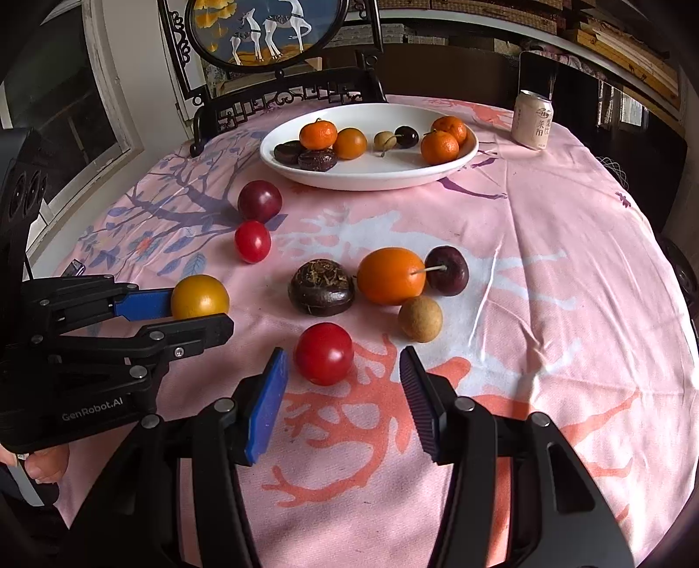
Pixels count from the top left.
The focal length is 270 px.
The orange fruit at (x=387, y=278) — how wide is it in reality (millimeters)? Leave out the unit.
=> 40
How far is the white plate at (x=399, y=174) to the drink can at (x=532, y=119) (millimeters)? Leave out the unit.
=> 294
